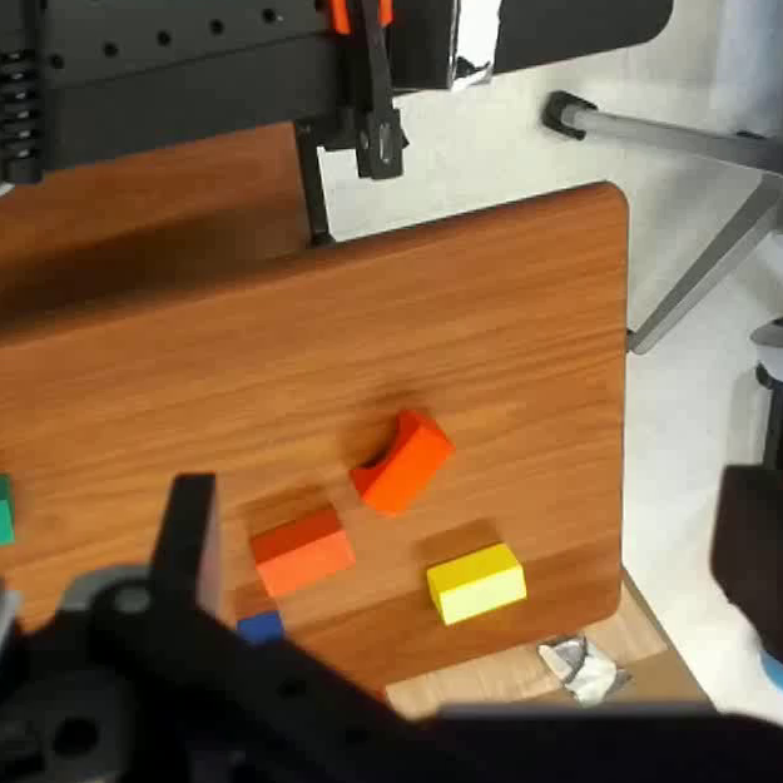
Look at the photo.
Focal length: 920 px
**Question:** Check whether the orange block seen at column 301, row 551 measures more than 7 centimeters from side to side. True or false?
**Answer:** False.

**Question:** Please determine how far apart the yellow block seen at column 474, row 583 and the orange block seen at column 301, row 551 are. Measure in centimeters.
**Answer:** Around 13.4 centimeters, point to point.

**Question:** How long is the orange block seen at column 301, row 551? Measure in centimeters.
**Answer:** It's about 6.1 centimeters long.

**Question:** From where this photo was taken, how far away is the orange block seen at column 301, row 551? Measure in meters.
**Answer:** Close to 0.586 meters.

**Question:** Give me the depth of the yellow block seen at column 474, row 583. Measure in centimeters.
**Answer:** I'd say 63.9 centimeters.

